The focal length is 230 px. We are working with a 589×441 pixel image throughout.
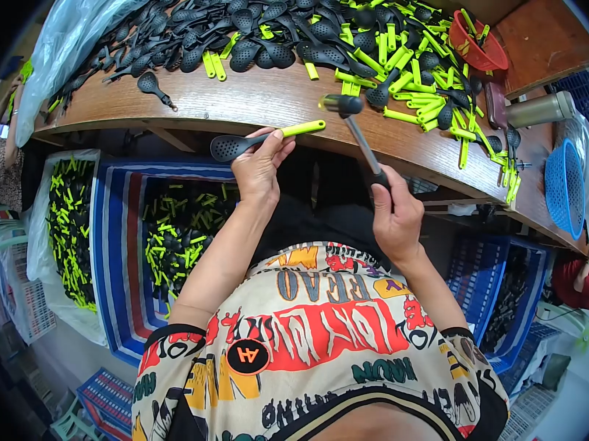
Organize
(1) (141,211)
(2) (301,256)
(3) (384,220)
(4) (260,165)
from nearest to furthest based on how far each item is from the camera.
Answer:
(3) (384,220), (4) (260,165), (2) (301,256), (1) (141,211)

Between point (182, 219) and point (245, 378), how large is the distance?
93.6 cm

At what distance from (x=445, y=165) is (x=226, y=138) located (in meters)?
0.384

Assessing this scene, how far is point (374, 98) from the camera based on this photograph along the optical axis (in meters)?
0.335

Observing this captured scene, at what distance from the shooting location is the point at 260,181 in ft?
0.995

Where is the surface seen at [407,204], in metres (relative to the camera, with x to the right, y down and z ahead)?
(0.133, -0.020, 0.245)

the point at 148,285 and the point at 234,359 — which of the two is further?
the point at 148,285

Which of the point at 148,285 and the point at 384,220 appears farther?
the point at 148,285

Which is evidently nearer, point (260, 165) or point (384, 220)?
point (384, 220)

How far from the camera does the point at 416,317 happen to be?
0.725 feet

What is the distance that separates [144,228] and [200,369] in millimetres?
1065

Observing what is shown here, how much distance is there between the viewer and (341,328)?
8.28 inches

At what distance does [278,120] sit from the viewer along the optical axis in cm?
33.7

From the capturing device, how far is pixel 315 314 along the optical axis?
0.223 metres

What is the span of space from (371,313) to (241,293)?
5.80 inches

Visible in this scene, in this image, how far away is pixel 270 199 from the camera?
31.9 centimetres

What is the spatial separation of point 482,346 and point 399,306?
1503 mm

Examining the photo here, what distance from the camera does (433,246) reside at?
1.096 meters

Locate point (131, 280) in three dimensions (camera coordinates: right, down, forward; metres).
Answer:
(-0.797, 0.281, 0.860)

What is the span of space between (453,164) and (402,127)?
0.128 meters

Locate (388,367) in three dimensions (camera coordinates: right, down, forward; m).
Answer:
(0.083, 0.133, 0.160)

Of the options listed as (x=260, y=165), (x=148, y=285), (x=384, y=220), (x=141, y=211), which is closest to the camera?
(x=384, y=220)

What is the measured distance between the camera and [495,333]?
922 mm
